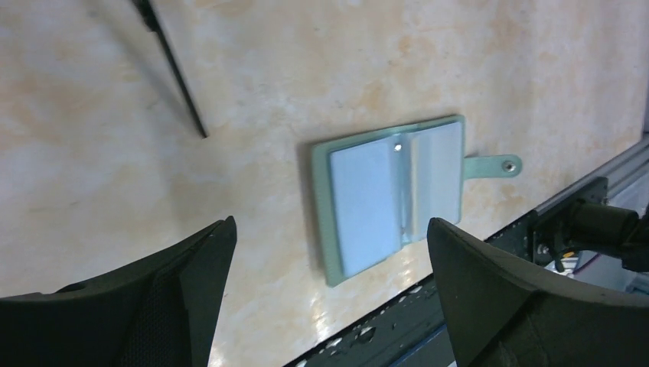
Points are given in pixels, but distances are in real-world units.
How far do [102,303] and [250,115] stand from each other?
0.147 metres

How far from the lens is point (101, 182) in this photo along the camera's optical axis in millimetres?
162

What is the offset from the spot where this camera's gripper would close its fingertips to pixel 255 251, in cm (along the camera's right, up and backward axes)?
(-4.8, -2.5, -6.5)

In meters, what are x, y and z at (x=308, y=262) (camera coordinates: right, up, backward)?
(-0.015, -0.057, -0.239)

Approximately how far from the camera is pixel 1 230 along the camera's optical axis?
14.6 cm

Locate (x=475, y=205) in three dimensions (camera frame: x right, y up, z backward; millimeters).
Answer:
(148, -22, -334)

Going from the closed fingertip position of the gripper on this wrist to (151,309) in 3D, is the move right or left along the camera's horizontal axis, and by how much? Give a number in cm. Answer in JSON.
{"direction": "left", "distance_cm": 4.4}

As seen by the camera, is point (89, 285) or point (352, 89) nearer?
point (89, 285)

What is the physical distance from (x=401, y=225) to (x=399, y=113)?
0.292 feet

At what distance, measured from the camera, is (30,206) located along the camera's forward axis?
150 millimetres

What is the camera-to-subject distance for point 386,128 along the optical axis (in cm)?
25.2

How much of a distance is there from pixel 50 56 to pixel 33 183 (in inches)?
2.26

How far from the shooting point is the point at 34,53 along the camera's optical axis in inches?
5.55

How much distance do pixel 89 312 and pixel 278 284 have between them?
17.5cm

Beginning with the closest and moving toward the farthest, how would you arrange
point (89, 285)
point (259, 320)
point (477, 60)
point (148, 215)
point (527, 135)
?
point (89, 285) → point (148, 215) → point (259, 320) → point (477, 60) → point (527, 135)

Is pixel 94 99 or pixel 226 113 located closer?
pixel 94 99

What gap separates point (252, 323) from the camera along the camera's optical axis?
22.4 cm

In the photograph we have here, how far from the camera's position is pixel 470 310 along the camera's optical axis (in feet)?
0.336

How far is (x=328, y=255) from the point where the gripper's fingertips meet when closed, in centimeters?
9.3

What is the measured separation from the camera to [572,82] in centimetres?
39.0

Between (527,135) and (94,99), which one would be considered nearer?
(94,99)

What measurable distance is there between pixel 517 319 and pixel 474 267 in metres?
0.023

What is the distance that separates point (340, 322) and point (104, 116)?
0.710ft

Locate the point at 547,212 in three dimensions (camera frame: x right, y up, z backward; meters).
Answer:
(0.273, -0.036, -0.411)

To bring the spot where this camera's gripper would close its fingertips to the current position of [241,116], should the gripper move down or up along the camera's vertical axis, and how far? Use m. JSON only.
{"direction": "up", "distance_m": 0.058}

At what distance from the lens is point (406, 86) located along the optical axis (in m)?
0.255

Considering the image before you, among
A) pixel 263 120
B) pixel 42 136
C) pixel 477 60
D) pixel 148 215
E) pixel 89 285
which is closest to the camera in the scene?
pixel 89 285
